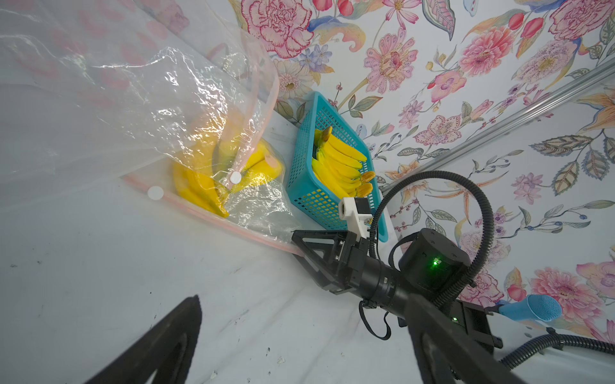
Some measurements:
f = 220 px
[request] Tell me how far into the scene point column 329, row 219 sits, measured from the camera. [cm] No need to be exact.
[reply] 46 centimetres
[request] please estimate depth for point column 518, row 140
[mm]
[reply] 735 millimetres
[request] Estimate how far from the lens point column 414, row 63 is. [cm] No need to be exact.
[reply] 58 centimetres
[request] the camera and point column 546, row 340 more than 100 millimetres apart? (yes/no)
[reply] Yes
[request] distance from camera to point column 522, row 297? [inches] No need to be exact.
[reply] 24 inches
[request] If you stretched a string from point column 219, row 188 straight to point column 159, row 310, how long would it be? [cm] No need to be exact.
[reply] 14 centimetres
